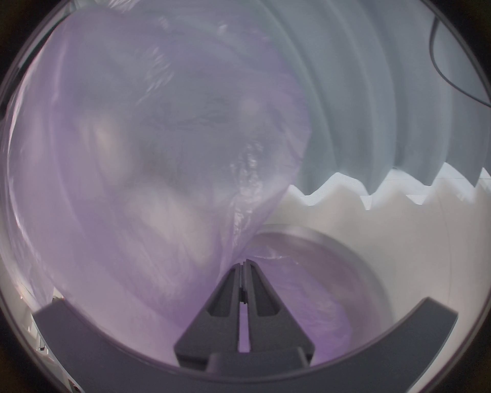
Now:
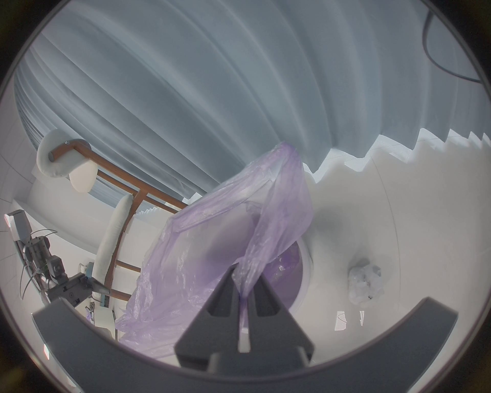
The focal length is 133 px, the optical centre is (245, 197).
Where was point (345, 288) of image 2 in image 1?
out of view
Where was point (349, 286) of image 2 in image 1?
out of view
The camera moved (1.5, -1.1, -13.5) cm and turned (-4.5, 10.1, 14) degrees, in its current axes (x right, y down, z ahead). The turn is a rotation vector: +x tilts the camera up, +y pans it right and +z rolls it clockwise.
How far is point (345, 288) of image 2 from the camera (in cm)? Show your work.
In image 1: out of view, so can't triangulate
Depth by eye ≈ 24.4 cm
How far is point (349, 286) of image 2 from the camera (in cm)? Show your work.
In image 1: out of view, so can't triangulate
Depth by eye ≈ 23.6 cm
